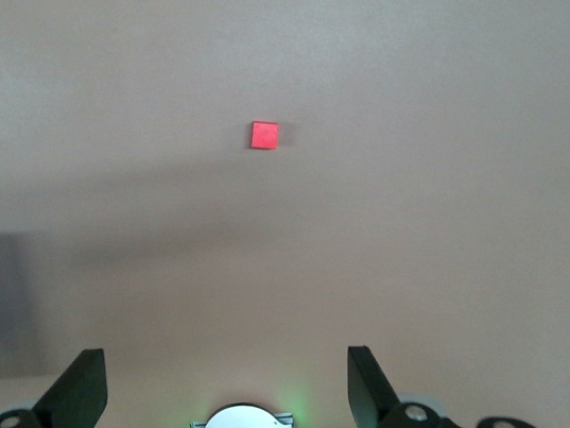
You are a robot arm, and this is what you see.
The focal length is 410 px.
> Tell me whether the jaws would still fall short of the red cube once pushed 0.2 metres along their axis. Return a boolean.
True
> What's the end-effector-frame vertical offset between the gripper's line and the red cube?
Up 0.109 metres.
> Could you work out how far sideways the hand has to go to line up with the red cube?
Right 0.027 metres.
